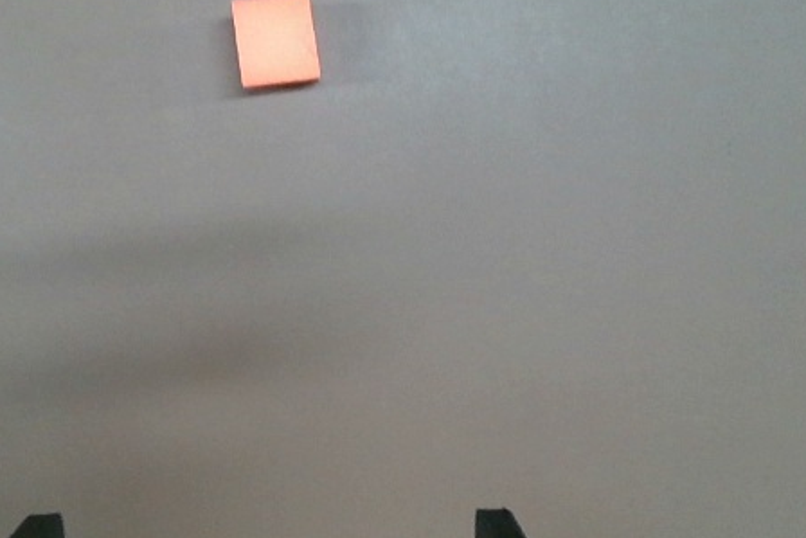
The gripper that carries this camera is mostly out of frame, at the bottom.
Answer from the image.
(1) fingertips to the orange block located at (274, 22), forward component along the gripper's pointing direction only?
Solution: Around 38.5 cm.
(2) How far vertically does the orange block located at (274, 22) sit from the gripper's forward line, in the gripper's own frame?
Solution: 20.1 cm up.
